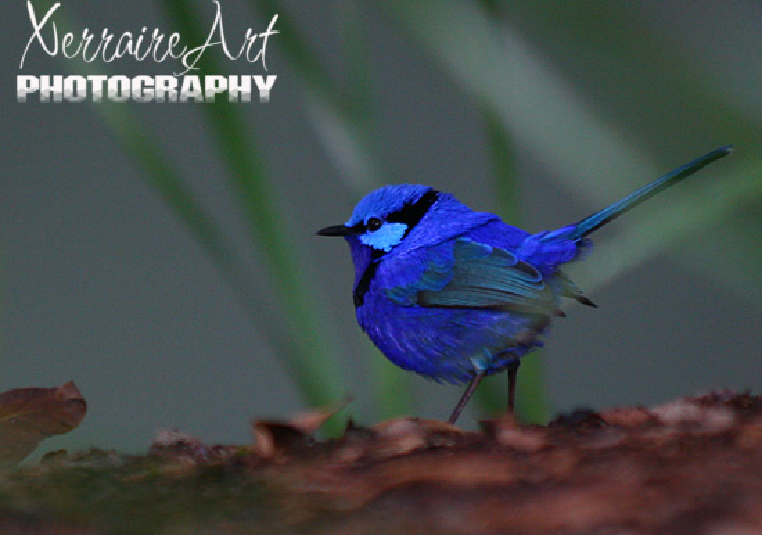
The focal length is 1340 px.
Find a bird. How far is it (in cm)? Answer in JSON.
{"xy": [467, 279], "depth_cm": 33.8}
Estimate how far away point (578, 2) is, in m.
0.32
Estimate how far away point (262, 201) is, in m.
0.38
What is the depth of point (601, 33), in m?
0.32
